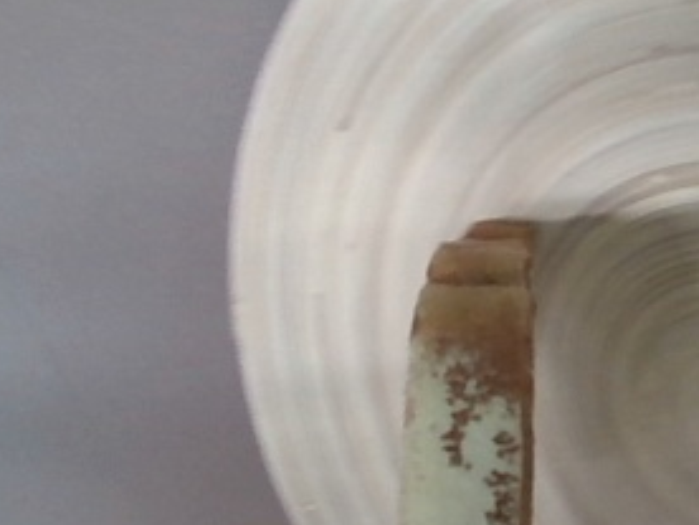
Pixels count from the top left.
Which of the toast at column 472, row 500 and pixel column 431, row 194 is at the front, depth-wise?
The toast at column 472, row 500.

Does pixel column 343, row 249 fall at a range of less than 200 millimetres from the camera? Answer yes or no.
No.

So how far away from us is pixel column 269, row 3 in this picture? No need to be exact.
Around 32 centimetres.

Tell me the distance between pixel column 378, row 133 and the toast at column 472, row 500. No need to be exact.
Around 15 centimetres.

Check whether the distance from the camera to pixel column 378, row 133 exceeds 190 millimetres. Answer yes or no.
Yes.

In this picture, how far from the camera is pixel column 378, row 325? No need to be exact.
Around 29 centimetres.

